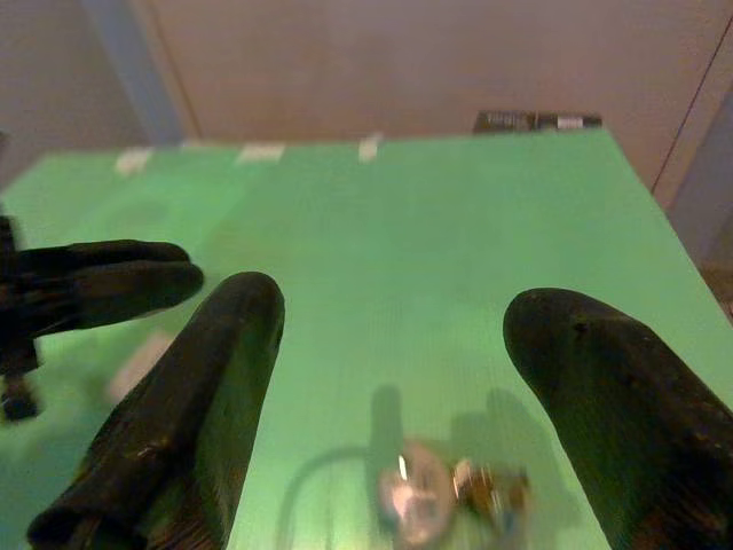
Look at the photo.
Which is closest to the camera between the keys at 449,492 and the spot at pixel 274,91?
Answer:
the keys at 449,492
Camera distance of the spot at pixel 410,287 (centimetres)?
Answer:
33.8 cm
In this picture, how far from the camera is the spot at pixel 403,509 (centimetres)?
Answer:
21.2 cm
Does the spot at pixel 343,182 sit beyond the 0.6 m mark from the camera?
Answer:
no
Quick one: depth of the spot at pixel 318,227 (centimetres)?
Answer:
40.4 cm
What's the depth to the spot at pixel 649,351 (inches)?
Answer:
2.6 in
